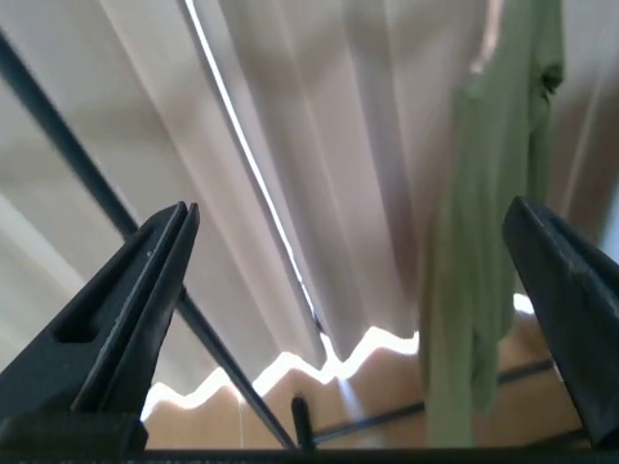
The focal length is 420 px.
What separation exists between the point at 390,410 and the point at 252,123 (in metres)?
0.798

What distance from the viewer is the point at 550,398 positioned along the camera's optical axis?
974mm

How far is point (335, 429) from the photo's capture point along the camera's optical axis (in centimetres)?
104.4

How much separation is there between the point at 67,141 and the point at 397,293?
0.830 m

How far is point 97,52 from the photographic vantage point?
1.643 ft

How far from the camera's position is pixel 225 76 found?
0.568 m

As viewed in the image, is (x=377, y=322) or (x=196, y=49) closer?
(x=196, y=49)

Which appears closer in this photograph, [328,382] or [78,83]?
[78,83]

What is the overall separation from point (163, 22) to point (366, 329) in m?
0.890

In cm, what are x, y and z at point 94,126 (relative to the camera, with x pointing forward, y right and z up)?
(56.5, -29.0, 14.2)

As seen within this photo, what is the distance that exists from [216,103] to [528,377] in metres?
0.967

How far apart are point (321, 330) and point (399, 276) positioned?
0.827 ft

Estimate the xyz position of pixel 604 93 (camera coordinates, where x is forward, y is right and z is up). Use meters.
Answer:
(0.649, 0.471, 0.222)

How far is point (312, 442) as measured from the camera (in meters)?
1.031

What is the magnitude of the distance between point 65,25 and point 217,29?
0.556 ft

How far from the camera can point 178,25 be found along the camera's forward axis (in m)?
0.503

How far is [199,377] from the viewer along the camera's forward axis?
3.768 feet

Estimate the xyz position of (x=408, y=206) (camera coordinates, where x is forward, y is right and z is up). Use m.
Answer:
(0.814, 0.192, 0.049)

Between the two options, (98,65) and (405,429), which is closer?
(98,65)

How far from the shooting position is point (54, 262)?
749 mm

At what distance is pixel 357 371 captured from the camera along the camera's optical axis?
113.5 cm
